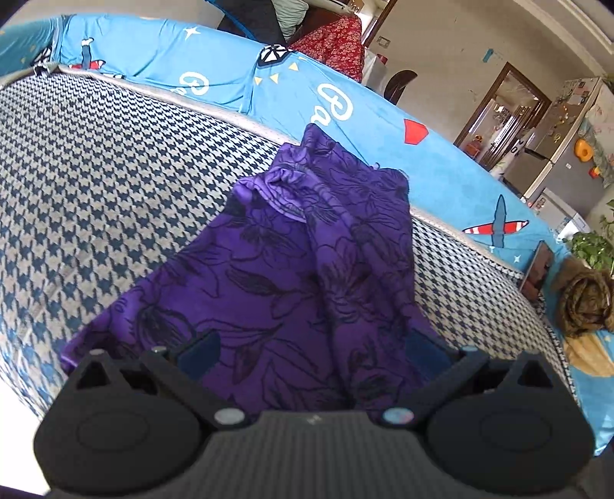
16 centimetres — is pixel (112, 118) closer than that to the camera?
no
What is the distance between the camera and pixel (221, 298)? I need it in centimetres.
Looks like 23.1 centimetres.
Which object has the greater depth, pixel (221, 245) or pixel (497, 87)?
Pixel (497, 87) sits farther back.
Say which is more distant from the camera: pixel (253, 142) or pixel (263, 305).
Pixel (253, 142) is the more distant one.
